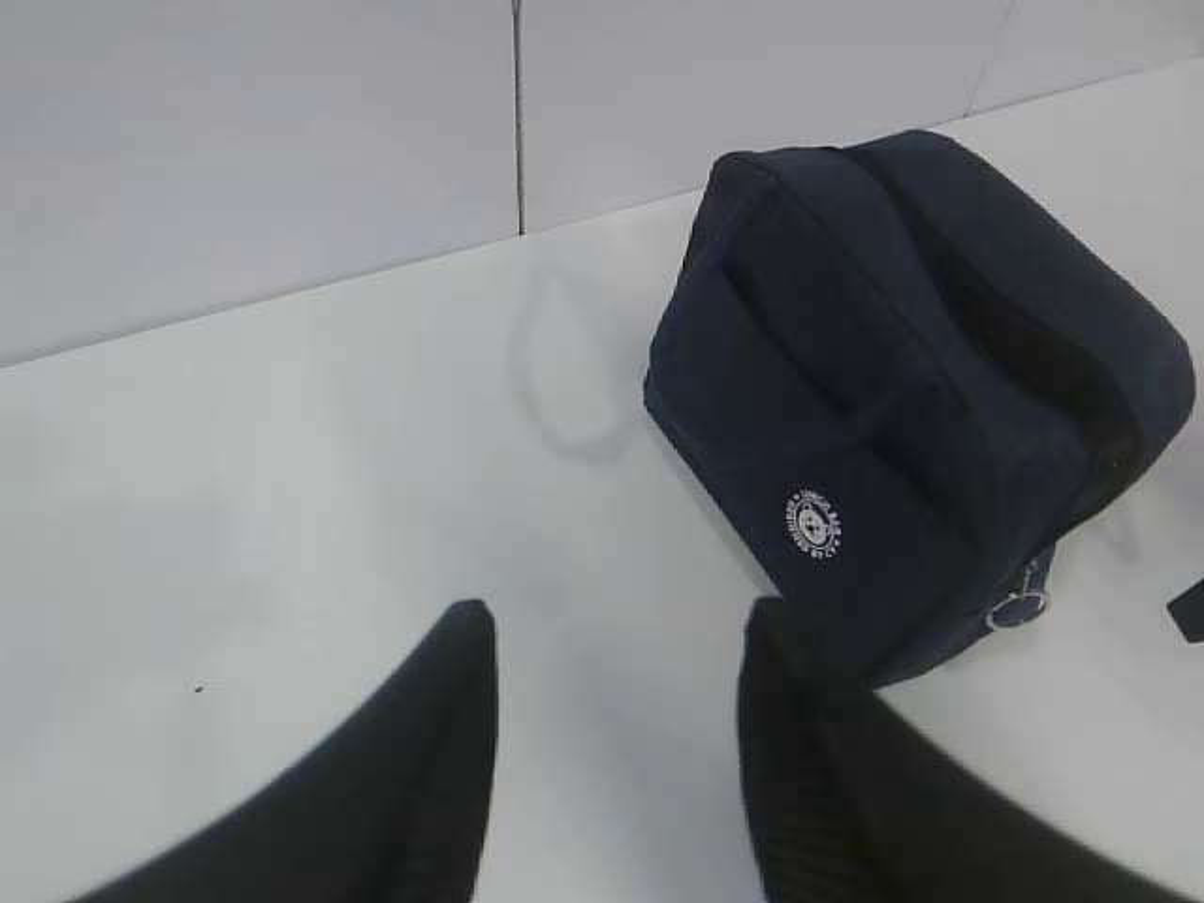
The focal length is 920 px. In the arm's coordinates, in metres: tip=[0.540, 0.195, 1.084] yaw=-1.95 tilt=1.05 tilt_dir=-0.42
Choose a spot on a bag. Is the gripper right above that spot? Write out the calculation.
Bag: pixel (920, 375)
Spot straight below the gripper: below the image
Gap right in the image: about 0.128 m
Gap up in the image: about 0.184 m
Image right, in the arm's axes = (cos(yaw), sin(yaw)) = (cos(-1.95), sin(-1.95)) = (-0.370, -0.929)
Image up, in the arm's axes = (-sin(yaw), cos(yaw)) = (0.929, -0.370)
Move = gap right * image right + gap up * image up = 0.128 * (-0.370, -0.929) + 0.184 * (0.929, -0.370) = (0.124, -0.187) m
Target = tip + move = (0.540, 0.195) + (0.124, -0.187) = (0.664, 0.008) m
Length of the move = sqrt(0.124^2 + (-0.187)^2) = 0.224 m
Lined up (within 0.02 m)? 0.224 >= 0.02, so no
